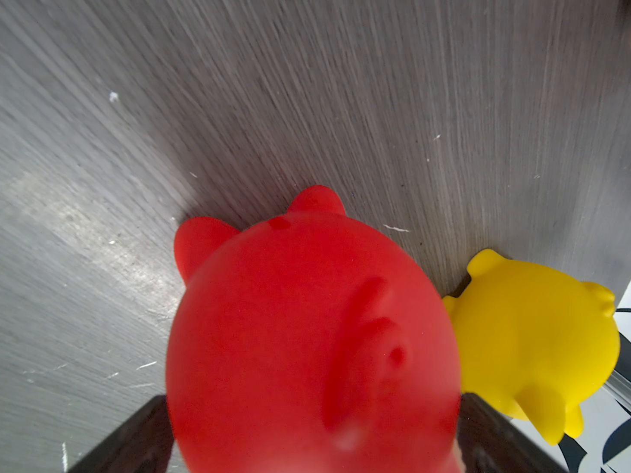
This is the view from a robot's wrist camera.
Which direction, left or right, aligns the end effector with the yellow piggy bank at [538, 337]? right
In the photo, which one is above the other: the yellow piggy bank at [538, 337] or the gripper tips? the yellow piggy bank at [538, 337]
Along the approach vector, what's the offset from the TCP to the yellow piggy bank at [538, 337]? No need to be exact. ~8 centimetres
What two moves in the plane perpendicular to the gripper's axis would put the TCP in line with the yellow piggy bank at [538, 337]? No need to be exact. right 15 centimetres, down 5 centimetres
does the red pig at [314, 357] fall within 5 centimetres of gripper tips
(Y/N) Y
